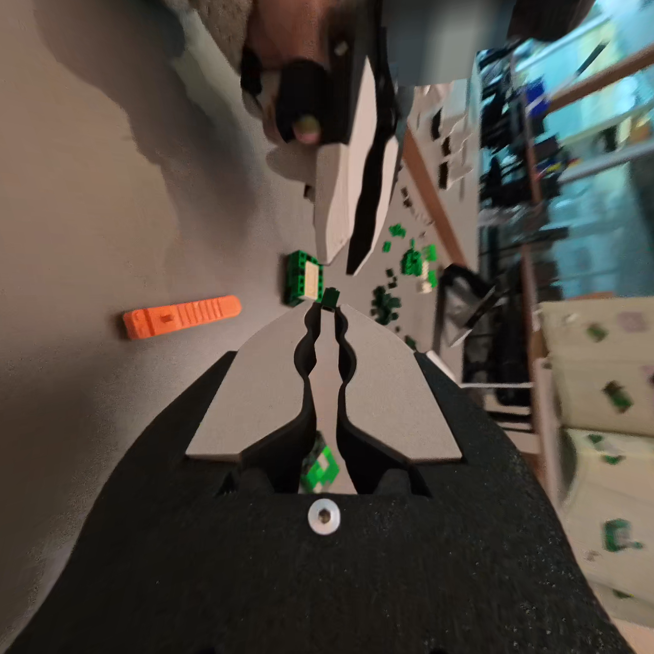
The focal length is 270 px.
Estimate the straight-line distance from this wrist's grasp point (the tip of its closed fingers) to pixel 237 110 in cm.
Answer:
20.4

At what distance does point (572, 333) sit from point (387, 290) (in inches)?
10.74

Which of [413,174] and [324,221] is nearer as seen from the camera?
[324,221]

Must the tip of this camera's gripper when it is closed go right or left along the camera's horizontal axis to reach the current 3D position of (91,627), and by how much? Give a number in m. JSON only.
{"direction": "left", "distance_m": 0.033}

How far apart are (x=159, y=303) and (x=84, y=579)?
0.149 metres

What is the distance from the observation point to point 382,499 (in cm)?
5.2

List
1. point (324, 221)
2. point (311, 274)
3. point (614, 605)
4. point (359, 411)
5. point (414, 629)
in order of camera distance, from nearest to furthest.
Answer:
1. point (414, 629)
2. point (359, 411)
3. point (324, 221)
4. point (311, 274)
5. point (614, 605)

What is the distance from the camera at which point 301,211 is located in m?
0.274

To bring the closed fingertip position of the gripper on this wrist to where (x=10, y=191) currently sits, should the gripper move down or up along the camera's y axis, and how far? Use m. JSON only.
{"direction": "up", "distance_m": 0.052}

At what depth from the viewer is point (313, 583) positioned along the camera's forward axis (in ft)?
0.137

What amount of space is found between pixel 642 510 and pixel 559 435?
0.299 ft

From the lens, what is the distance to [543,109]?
293.3 centimetres

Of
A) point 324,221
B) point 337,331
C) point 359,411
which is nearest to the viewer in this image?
point 359,411

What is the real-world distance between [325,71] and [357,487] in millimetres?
337

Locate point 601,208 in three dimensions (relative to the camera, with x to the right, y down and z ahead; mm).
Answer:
(4131, -1777, 4131)

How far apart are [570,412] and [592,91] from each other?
5.580m

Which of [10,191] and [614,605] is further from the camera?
[614,605]

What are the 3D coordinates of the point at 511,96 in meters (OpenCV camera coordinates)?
(2.110, -2.645, 3.145)

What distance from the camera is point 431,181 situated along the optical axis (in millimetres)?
520

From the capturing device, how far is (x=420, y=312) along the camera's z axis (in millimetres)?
489

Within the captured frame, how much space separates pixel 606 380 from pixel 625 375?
22mm

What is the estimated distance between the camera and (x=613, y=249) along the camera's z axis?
12.496ft

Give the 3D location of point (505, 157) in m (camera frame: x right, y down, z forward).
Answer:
(2.455, -2.319, 3.763)

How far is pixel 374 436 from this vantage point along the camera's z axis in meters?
0.068

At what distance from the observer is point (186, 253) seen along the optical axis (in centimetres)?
18.3

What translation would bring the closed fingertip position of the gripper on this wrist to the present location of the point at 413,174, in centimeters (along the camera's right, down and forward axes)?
(16.2, -27.7, 37.4)

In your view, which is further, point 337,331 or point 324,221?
point 324,221
